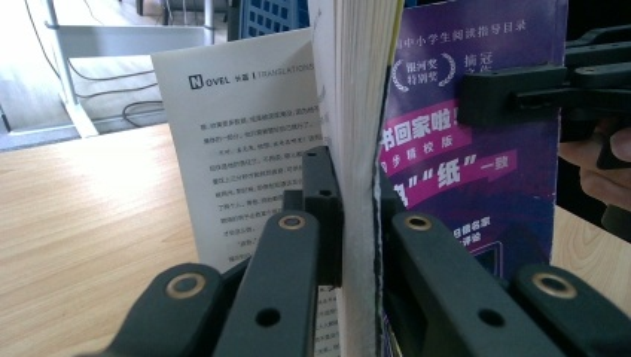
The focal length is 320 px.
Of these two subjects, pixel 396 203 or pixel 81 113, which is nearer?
pixel 396 203

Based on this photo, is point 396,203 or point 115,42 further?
point 115,42

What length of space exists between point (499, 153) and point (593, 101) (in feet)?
0.136

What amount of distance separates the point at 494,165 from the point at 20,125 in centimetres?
174.9

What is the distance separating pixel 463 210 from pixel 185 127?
144mm

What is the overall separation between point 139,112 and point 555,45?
70.22 inches

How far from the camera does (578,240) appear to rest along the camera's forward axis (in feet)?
1.316

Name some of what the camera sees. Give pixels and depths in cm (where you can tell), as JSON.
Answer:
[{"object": "white printed page", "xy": [246, 134]}, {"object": "purple cover", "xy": [448, 170], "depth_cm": 15.8}]

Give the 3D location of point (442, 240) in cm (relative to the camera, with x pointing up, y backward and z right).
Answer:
(-1.3, -6.9, 2.7)

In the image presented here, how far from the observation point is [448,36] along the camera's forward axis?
0.137 metres

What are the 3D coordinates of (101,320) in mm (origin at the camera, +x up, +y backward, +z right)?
(-100, -224, -149)

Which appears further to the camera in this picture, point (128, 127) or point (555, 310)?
point (128, 127)

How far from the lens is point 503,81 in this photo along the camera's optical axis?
0.136 metres

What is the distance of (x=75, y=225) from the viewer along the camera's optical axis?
0.932 feet

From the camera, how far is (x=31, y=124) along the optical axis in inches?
52.56

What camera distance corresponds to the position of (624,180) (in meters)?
0.177

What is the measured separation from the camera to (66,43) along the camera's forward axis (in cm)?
133.8

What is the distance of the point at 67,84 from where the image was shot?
1.423 meters
